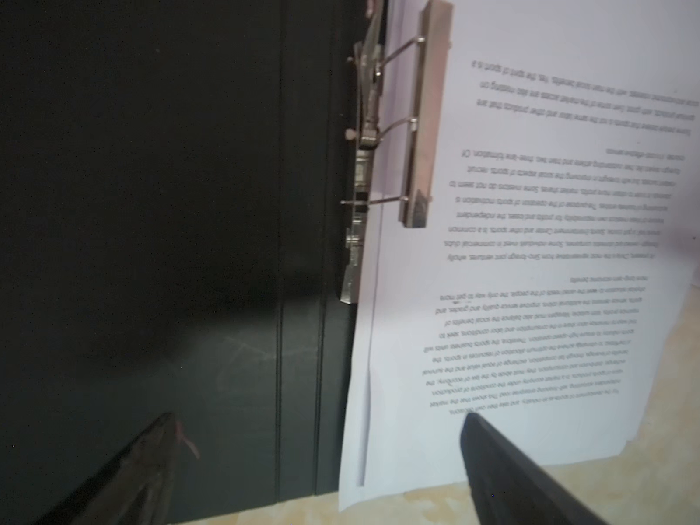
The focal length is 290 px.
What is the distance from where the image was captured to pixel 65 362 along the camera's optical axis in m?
0.10

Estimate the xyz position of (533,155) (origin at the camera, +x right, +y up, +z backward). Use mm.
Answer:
(87, 48, -151)

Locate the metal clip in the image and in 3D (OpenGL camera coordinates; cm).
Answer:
[418,118], at (2.3, 4.7, -10.5)

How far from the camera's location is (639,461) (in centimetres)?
25.4

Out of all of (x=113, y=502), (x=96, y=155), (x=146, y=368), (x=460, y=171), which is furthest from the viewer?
(x=460, y=171)

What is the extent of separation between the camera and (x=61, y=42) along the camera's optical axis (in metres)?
0.08

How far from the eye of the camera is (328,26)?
0.345 ft

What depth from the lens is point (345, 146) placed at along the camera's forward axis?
0.12 metres

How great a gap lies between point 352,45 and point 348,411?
0.495ft

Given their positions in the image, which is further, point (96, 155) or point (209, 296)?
point (209, 296)

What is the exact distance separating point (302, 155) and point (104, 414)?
0.407 ft

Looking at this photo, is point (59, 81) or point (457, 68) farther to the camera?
point (457, 68)

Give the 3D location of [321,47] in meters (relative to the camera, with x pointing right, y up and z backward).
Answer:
(-0.011, 0.073, -0.106)

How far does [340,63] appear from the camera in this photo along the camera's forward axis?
0.11 m

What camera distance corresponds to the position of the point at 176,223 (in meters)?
0.10

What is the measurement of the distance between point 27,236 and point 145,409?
7.3cm

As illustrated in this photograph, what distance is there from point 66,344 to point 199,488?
8.5 cm

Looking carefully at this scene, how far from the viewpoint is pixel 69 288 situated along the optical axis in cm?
9.3
